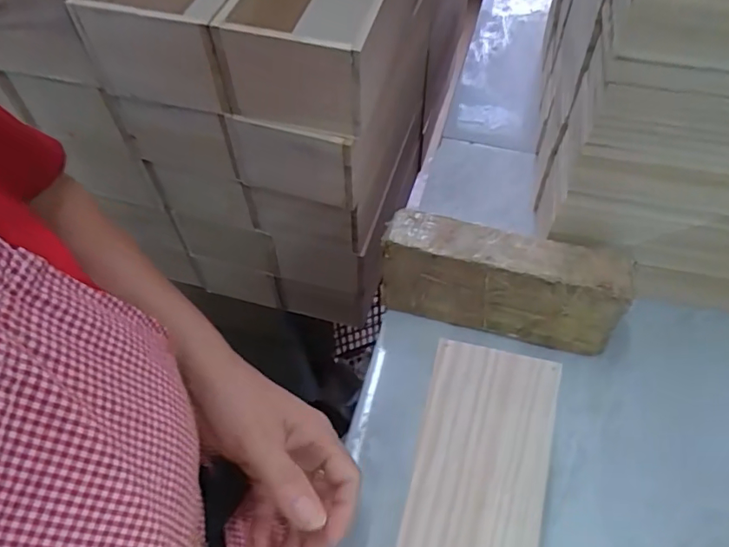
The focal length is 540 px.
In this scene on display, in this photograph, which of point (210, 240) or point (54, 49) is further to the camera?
point (210, 240)

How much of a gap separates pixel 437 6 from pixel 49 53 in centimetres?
49.6

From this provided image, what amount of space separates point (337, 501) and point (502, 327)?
22.0 cm

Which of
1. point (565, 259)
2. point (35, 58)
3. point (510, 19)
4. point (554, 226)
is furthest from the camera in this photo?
point (510, 19)

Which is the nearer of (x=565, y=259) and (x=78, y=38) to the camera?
(x=565, y=259)

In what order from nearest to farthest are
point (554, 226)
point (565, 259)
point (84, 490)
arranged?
point (84, 490) → point (565, 259) → point (554, 226)

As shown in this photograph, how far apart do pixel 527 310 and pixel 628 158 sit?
149 millimetres

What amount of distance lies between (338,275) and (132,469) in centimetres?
46.7

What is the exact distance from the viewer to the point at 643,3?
30.2 cm

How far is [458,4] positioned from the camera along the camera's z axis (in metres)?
0.856

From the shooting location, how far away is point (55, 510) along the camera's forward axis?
0.216 metres

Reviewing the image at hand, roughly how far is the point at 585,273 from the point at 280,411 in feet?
0.849

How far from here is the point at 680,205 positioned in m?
0.407

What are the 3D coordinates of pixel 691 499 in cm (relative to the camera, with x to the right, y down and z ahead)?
(26.5, 18.3, 41.7)

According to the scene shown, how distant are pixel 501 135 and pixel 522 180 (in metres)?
0.096

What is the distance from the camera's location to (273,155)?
53.5 cm

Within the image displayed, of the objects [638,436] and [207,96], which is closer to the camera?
[638,436]

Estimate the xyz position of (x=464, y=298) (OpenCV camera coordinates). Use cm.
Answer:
(9.0, 2.2, 47.3)

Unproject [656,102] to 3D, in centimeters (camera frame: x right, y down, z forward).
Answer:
(19.3, -11.3, 34.3)

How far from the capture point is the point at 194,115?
520 mm

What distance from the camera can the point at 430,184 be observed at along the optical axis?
0.678 meters

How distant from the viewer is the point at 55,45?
0.512 meters

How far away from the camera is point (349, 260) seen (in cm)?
66.3
